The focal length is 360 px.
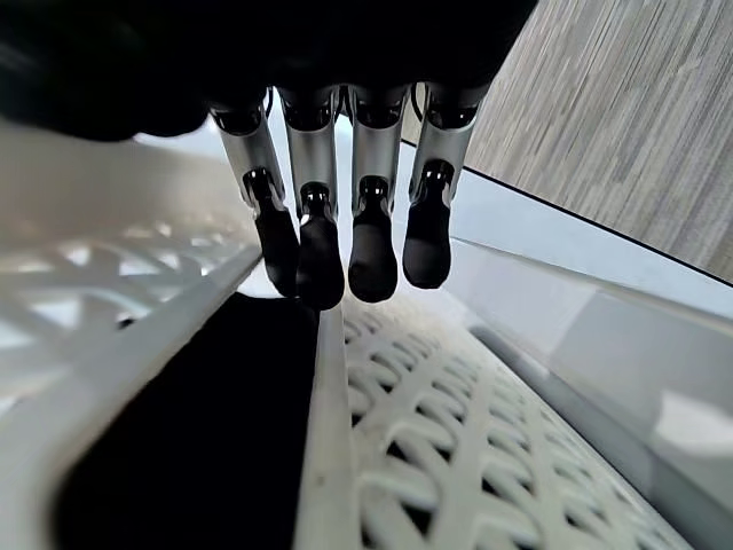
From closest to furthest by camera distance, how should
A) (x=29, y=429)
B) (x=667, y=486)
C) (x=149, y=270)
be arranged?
(x=29, y=429) < (x=667, y=486) < (x=149, y=270)

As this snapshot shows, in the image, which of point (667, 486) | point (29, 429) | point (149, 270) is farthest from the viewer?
point (149, 270)

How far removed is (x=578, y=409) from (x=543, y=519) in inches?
1.17

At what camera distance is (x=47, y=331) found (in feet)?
0.212

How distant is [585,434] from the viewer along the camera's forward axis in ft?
0.287

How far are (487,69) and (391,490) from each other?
0.076m

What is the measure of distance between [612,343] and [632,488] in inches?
1.28

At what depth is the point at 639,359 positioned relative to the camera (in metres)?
0.084

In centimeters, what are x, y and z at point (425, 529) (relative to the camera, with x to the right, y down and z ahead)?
(1.3, 4.2, 6.4)

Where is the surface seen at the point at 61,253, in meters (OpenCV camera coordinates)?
(-0.066, -0.009, 0.083)

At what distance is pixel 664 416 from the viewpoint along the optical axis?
7.7cm

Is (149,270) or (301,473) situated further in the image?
(149,270)

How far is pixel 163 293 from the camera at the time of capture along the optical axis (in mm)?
79

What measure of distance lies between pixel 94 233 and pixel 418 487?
137 millimetres

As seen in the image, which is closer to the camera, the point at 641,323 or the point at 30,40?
the point at 30,40

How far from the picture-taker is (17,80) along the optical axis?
0.216 ft

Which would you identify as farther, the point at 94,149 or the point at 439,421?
the point at 94,149

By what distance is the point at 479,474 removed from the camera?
0.079 m

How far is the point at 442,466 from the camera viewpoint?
7.8 centimetres

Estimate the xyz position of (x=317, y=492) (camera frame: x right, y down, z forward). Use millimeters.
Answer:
(-5, 32, 59)

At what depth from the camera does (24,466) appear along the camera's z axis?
55mm

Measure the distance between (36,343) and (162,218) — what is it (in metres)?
0.105

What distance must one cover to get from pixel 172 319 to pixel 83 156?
0.405ft
